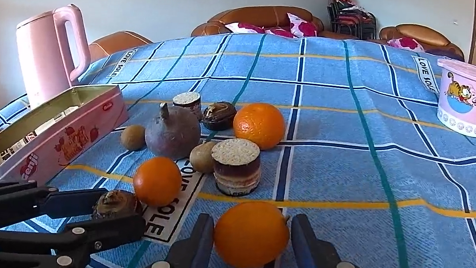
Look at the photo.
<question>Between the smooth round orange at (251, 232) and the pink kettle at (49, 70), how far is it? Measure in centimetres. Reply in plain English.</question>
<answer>They're about 53.7 cm apart.</answer>
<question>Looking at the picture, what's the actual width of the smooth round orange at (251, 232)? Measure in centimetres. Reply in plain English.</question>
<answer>Looks like 3.6 cm.</answer>
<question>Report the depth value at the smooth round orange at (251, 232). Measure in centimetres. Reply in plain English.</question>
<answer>About 10.7 cm.</answer>
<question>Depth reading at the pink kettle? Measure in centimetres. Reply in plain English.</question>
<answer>Roughly 35.9 cm.</answer>
